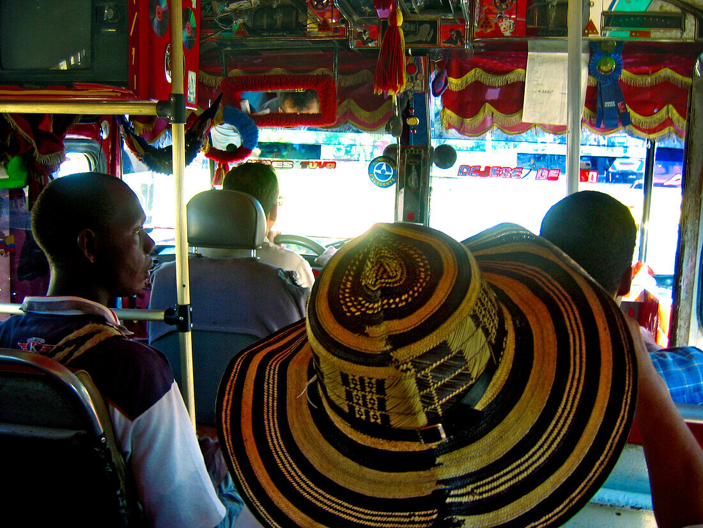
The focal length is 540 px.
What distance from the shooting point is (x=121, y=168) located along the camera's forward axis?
5031 millimetres

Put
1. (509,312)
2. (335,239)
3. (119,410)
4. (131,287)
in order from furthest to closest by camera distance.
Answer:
(335,239)
(131,287)
(119,410)
(509,312)

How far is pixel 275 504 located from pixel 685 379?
1.35 metres

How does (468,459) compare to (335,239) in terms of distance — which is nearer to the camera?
(468,459)

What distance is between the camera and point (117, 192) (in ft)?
5.04

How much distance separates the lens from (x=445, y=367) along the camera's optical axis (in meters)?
0.70

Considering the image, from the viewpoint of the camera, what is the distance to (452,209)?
17.0 ft

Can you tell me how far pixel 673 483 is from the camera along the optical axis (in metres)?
0.87

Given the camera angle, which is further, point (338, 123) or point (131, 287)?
point (338, 123)

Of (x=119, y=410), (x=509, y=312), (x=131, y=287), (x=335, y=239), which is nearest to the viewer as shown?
(x=509, y=312)

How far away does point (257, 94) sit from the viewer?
474 centimetres

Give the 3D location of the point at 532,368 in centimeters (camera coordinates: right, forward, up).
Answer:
(27, 80, -16)

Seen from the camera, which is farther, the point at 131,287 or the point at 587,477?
the point at 131,287

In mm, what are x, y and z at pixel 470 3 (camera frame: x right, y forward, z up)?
(741, 3381, 1625)

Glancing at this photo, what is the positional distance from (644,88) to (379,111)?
2.02 metres

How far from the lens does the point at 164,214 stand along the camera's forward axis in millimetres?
5598

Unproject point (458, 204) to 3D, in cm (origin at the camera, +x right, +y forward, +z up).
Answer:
(102, 515, 57)

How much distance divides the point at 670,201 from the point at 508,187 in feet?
4.40

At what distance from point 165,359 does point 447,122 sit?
3588mm

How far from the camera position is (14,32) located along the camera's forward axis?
1790 millimetres

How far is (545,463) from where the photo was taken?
2.47ft

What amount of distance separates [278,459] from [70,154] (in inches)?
186

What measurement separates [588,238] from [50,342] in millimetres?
1474
